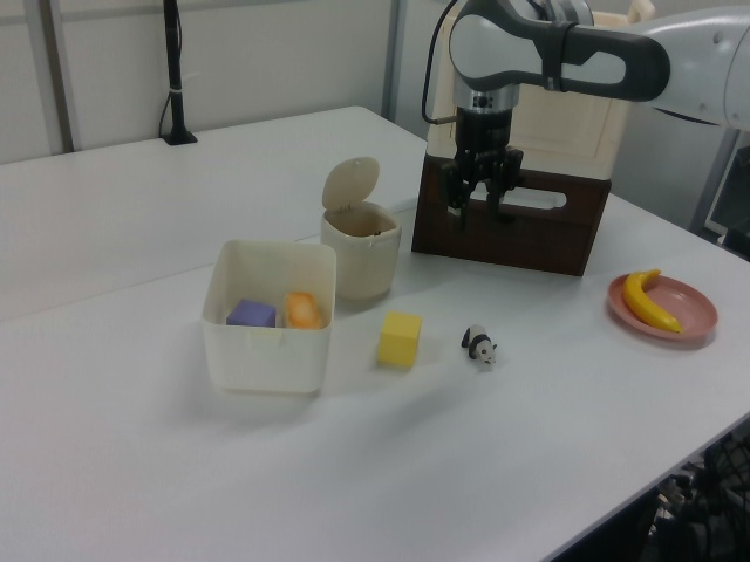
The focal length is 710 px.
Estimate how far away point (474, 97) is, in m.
0.91
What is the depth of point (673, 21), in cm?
66.2
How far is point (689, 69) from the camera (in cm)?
64.6
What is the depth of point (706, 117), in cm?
66.9
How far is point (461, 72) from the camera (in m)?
0.80
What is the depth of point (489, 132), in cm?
93.4
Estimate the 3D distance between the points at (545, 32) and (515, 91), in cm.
20.3
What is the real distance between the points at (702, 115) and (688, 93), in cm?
2.8
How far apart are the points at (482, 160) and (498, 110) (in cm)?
7.6
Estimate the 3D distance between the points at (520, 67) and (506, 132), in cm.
20.7
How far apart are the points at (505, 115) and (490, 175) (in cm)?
9.1
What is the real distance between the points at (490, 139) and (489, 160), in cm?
5.1
